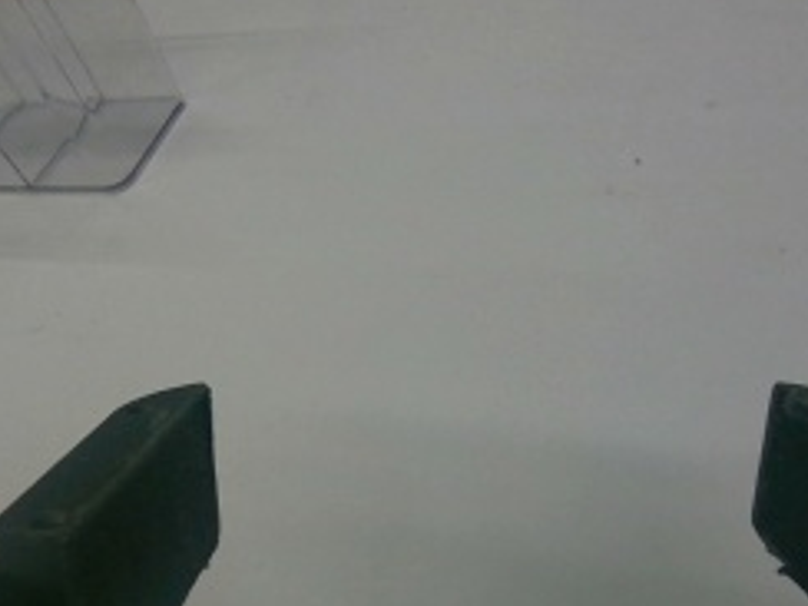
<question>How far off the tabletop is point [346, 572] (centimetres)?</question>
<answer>0.0 cm</answer>
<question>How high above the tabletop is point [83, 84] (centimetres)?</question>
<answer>2.7 cm</answer>
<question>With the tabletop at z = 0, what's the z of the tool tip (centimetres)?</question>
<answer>5.7 cm</answer>
